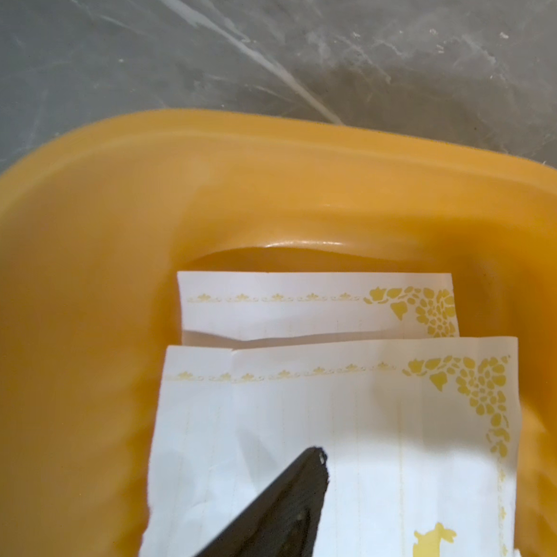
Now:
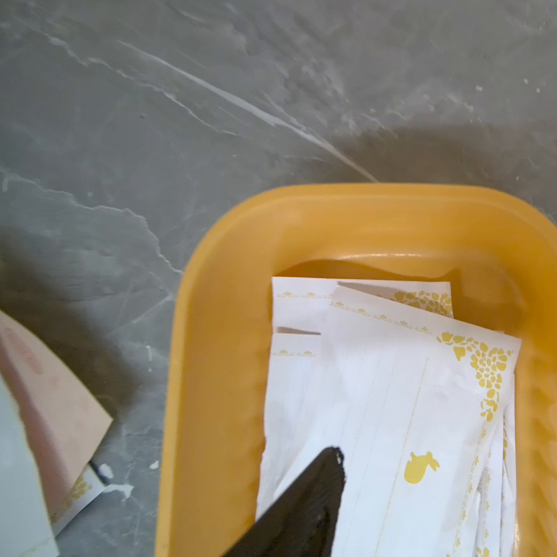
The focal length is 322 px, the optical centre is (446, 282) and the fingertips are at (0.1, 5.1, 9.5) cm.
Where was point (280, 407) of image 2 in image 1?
[178, 459]
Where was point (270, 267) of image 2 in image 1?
[170, 248]
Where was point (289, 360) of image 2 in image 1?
[194, 387]
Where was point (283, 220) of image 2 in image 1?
[206, 170]
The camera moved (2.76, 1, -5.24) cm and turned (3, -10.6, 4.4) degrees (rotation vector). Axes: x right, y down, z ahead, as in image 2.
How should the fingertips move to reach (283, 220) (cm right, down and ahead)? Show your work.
In image 1: (206, 170)
Lens distortion: small
Without the rotation = (206, 170) rotated by (-3, 10.6, -4.4) degrees = (285, 214)
Disparity in y = 214 − 220 = -6 px, too small to triangulate
Estimated depth ≈ 14.6 cm
Right of the camera ≈ -7.5 cm
Down from the camera ≈ -2.6 cm
From the fingertips = (right, down, depth) − fingertips = (-7.5, -2.6, 14.6) − (0.1, 5.1, 9.5) = (-7.6, -7.7, 5.1) cm
Is that point where the fingertips would close? no
